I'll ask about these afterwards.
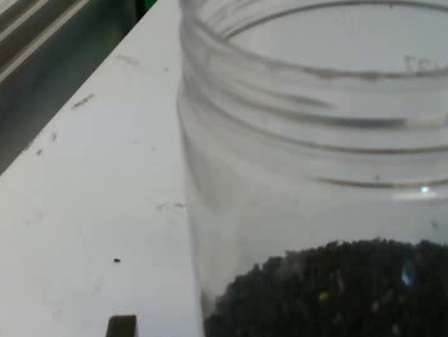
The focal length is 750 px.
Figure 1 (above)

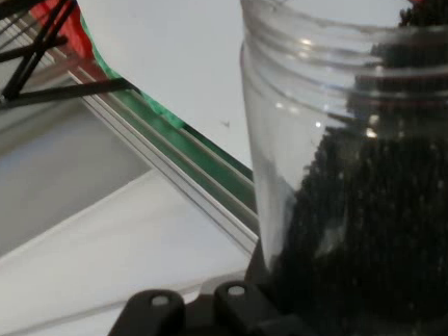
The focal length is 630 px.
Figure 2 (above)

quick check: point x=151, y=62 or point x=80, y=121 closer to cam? Point x=151, y=62.
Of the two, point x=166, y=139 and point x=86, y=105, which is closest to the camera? Point x=166, y=139.
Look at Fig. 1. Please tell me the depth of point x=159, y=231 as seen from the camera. 35.0 centimeters.
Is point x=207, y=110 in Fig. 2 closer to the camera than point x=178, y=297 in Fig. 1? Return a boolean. False
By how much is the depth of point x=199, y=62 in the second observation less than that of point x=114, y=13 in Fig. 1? 38.5 centimeters.
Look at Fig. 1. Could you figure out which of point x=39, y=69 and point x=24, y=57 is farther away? Point x=39, y=69.
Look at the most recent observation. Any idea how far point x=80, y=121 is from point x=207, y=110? 52.5 centimeters.
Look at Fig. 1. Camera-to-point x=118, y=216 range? 36.1 centimeters.
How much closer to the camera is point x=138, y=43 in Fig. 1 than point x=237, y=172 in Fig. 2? 24.1 centimeters.
